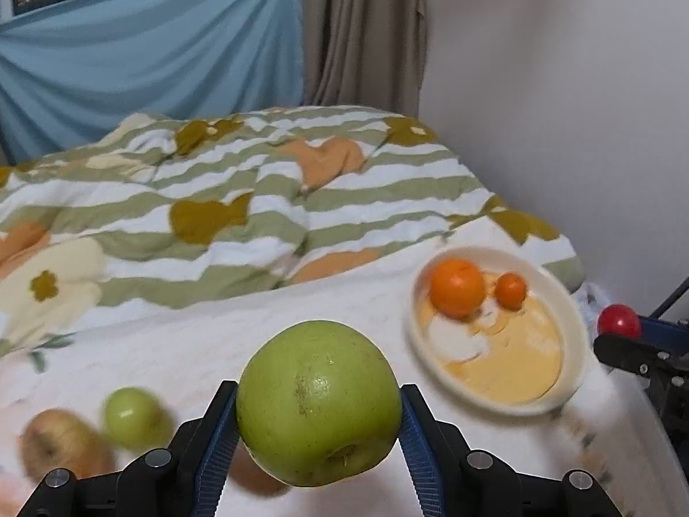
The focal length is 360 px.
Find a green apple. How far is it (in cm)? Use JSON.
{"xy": [318, 398], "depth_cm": 8.9}
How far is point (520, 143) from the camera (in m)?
0.836
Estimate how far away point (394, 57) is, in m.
1.170
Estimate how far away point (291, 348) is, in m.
0.098
